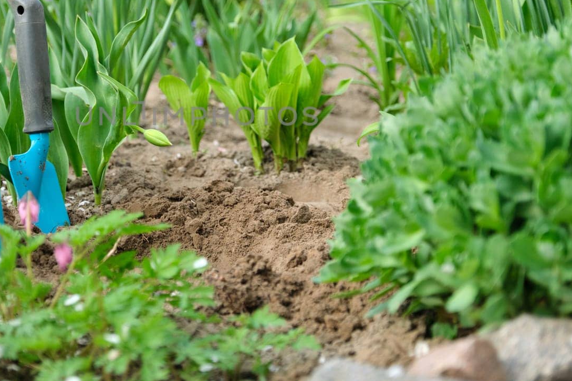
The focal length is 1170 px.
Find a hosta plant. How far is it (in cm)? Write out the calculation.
Position in the image: (279, 99)
Opposite edges: (269, 49), (291, 167)
Size in pixels = sqrt((291 - 269)^2 + (167 - 49)^2) = 120 px
Physical size ≈ 12.5 cm
Depth = focal length * physical size / size in pixels = 1170 * 12.5 / 120 = 121.9 cm
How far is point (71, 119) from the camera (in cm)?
109.0
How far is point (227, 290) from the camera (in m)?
0.944
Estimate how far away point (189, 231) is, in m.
1.053
